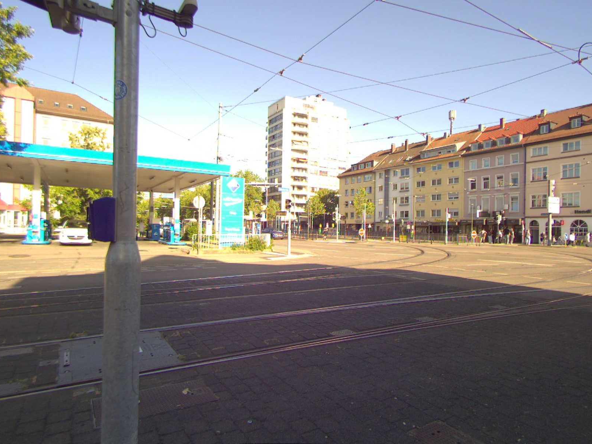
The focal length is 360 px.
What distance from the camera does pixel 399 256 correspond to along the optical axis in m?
17.3

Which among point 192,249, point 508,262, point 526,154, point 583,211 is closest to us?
point 508,262

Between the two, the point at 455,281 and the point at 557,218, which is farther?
the point at 557,218

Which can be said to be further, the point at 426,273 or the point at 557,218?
the point at 557,218

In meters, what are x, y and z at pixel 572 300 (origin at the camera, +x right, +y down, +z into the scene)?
(5.30, 1.46, 7.20)

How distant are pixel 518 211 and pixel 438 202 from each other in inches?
554

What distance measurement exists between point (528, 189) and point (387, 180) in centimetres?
2785

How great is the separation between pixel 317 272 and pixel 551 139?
187 ft

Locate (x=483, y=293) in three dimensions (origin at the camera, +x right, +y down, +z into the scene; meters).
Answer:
(3.93, 1.45, 7.83)

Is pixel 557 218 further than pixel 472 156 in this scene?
No

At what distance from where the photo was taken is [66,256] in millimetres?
14240

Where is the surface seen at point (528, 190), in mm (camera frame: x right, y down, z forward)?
(34586, -4489, 55676)

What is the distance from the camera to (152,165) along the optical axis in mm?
21444

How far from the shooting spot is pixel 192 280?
875 cm

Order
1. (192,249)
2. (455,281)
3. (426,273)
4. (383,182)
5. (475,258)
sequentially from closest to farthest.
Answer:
(455,281) < (426,273) < (475,258) < (192,249) < (383,182)

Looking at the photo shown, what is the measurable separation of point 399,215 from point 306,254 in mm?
60992

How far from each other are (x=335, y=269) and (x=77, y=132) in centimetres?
5749

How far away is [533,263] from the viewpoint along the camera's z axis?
48.5 ft

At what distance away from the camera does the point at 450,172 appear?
66619mm

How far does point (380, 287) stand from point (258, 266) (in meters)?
5.09

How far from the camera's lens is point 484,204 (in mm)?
61396

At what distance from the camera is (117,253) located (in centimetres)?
1627

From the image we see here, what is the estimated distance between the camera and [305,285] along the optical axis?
8.24 metres
